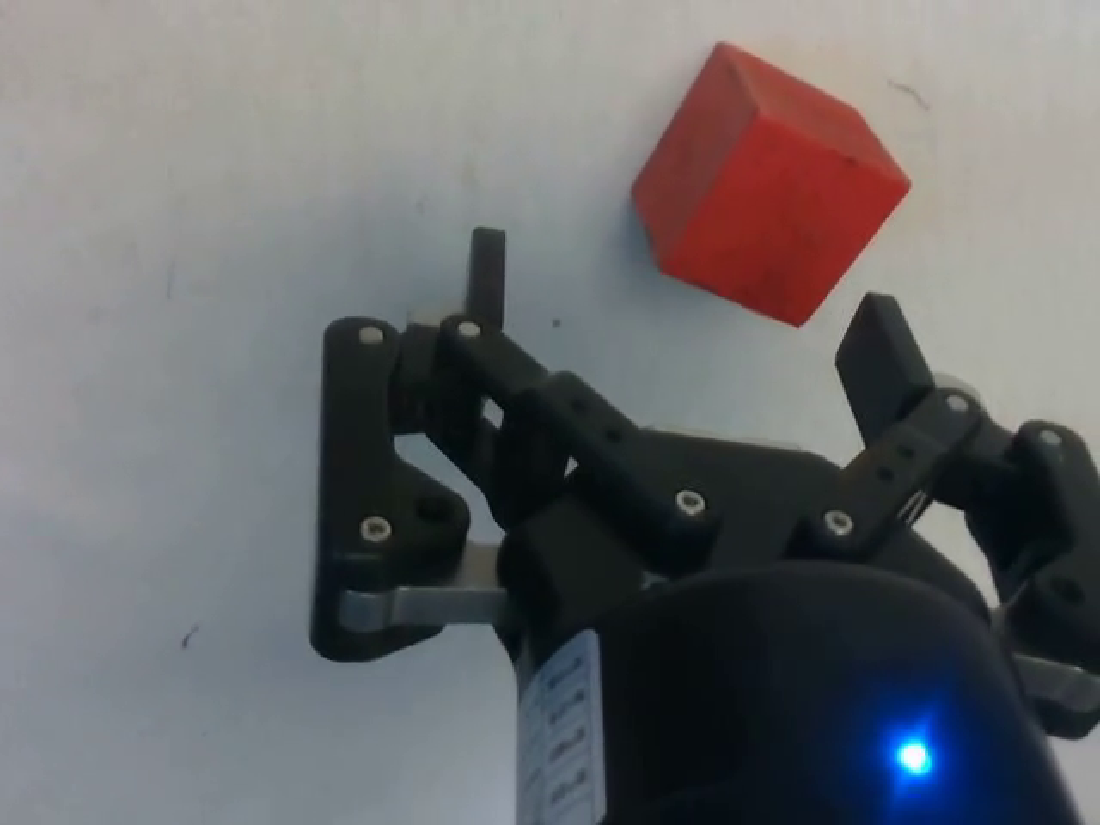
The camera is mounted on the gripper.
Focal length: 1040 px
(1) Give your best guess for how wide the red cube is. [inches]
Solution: 2.6
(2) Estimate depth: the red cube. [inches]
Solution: 10.4
